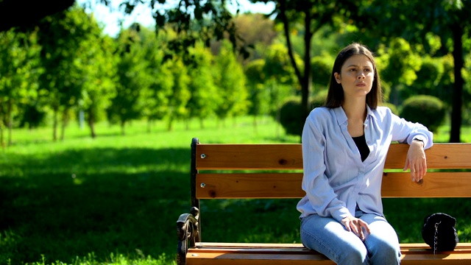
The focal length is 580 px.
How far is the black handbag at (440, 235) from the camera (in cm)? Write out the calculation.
Endpoints: (436, 212), (436, 253)
True span ≈ 21.4 cm
Span in the image = 253 - 212 = 41 px
Depth = focal length * true span / span in the image = 580 * 21.4 / 41 = 302.7 cm
